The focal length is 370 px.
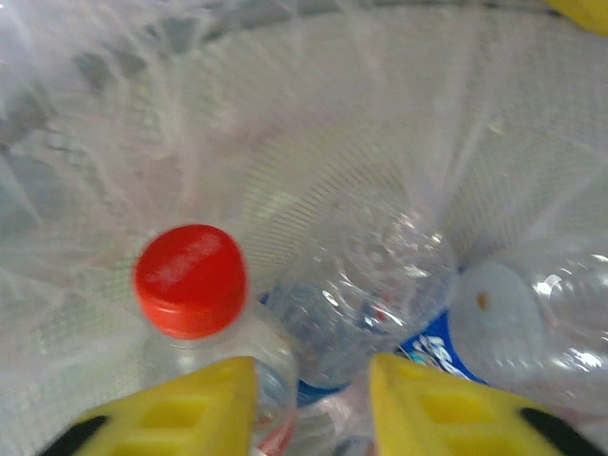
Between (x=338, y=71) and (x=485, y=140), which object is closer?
(x=338, y=71)

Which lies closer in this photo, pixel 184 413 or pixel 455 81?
pixel 184 413

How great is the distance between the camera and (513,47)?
0.322 feet

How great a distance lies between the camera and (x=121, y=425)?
0.202ft

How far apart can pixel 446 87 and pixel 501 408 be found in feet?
0.275

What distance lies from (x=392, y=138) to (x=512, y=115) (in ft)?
0.135

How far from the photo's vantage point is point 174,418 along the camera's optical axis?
0.073 m

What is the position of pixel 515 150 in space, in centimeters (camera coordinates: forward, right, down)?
(13.1, 7.4, -2.8)

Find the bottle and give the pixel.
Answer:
(190, 280)

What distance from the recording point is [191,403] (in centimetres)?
7.1

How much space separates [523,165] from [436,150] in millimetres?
39

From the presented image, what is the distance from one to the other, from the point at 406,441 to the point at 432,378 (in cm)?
1.6

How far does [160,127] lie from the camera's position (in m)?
0.087

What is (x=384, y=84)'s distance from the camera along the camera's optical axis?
4.02 inches

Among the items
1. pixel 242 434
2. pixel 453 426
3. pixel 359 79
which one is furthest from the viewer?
pixel 359 79

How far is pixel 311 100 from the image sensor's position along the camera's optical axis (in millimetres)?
100

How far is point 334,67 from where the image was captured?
9.6 cm

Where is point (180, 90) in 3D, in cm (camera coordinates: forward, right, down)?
(8.5, -2.9, -3.2)
